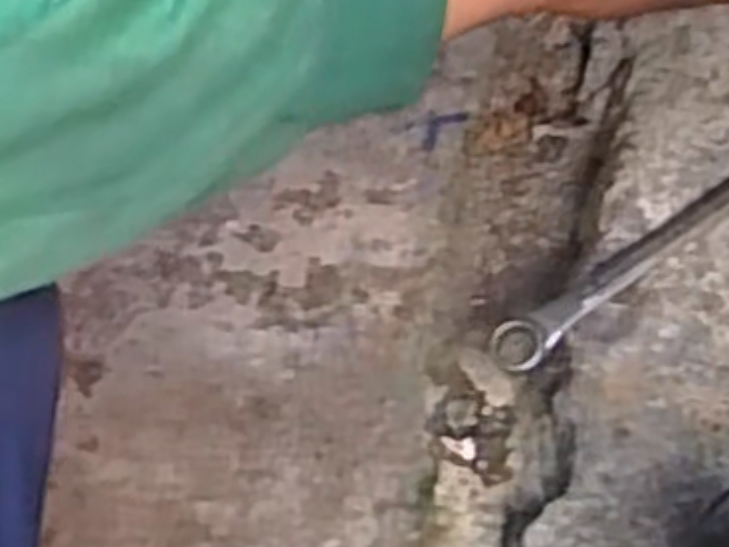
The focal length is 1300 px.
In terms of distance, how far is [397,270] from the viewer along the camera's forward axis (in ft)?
2.19

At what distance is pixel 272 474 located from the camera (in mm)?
613

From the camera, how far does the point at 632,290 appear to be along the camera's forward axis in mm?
611

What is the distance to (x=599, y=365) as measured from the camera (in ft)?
1.95

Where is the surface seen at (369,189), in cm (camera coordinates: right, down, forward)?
(0.3, -4.5, 69.8)

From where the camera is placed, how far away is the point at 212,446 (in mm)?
622

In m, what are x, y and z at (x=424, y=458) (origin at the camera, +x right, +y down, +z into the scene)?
(0.028, 0.087, 0.614)

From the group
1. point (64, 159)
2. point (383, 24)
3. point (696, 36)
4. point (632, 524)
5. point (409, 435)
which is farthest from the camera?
point (696, 36)

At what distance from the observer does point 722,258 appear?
0.62 m

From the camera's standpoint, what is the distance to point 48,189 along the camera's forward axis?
292 millimetres

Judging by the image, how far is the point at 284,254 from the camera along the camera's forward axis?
0.68 meters

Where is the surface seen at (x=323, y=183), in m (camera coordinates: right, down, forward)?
(-0.022, -0.049, 0.701)

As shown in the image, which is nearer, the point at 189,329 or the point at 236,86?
the point at 236,86

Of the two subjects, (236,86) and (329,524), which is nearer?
(236,86)

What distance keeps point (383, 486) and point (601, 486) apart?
0.10m

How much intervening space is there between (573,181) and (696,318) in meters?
0.13

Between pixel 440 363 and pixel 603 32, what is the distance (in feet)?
0.73

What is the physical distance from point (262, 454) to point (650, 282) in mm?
201

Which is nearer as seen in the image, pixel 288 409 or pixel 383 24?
pixel 383 24

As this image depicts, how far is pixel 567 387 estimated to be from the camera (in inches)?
23.47

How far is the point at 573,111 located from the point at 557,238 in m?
0.09

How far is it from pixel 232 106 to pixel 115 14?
0.122ft

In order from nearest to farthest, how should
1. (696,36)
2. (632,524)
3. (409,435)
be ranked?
1. (632,524)
2. (409,435)
3. (696,36)
